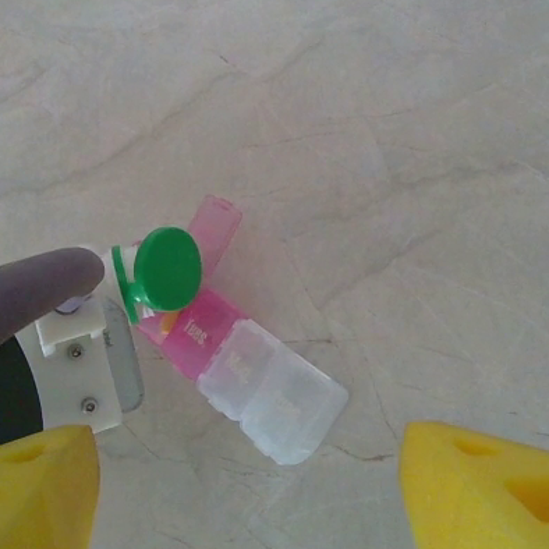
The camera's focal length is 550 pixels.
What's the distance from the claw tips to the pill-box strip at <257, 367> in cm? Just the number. 13.9
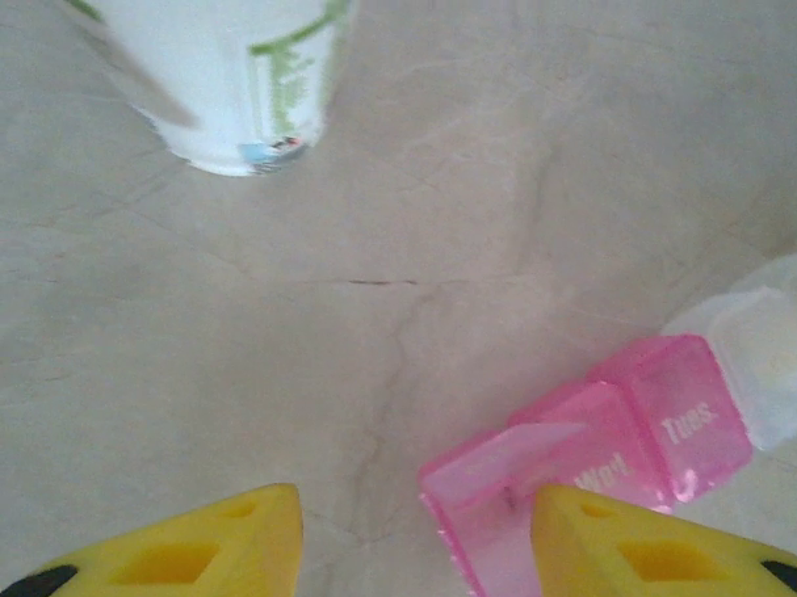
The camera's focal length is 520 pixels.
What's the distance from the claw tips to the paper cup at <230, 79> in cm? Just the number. 7.8
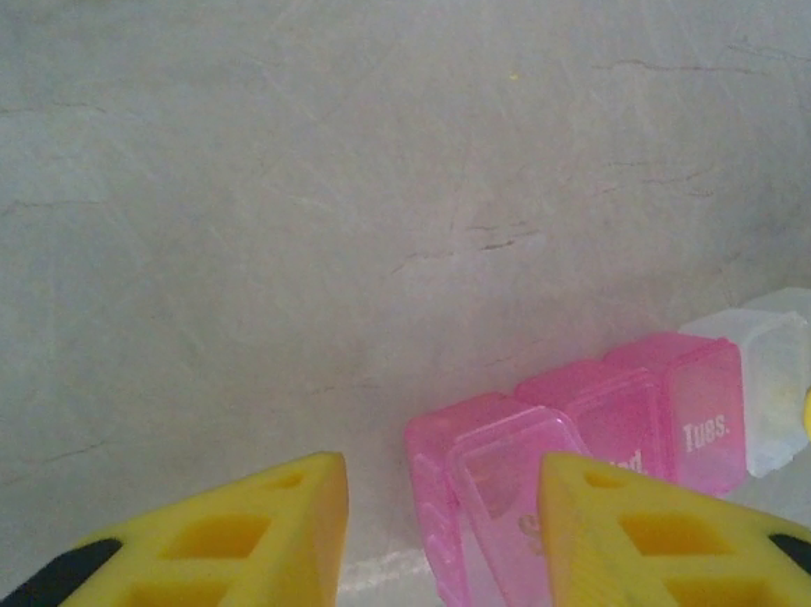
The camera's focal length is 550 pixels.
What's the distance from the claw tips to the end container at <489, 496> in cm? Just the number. 1.5
